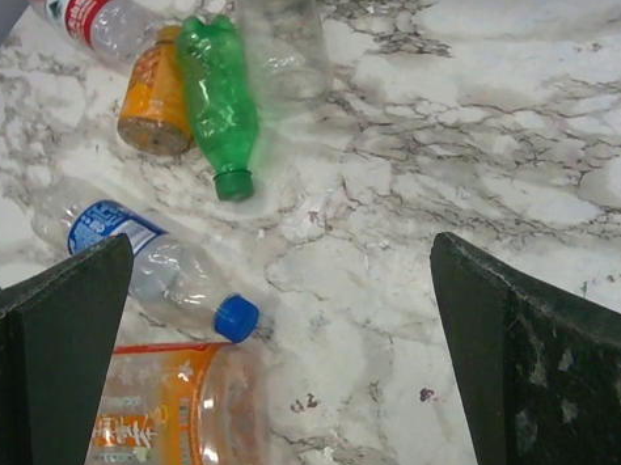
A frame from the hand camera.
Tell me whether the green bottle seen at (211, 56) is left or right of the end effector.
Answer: left
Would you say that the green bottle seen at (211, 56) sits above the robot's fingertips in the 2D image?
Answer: yes
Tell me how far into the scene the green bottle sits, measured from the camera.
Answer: around 42.7 centimetres
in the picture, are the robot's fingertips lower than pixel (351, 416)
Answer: no
